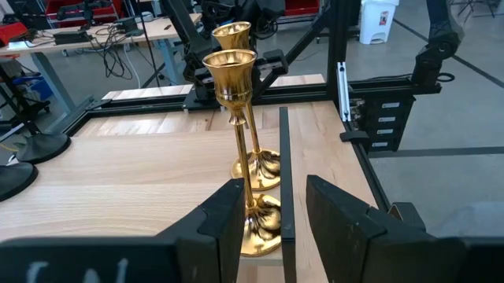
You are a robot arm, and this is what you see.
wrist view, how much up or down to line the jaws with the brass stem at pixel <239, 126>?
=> Up by 0.7 cm.
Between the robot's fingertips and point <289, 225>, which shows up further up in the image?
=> The robot's fingertips.
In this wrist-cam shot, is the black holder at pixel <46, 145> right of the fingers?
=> No.
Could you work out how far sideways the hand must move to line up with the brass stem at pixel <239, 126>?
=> Left by 2.1 cm.
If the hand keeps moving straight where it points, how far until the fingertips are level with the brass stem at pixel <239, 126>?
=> 7.1 cm.
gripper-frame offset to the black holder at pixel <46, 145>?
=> Left by 31.4 cm; down by 7.2 cm; forward by 24.6 cm.
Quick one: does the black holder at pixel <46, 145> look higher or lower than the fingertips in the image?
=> Higher.
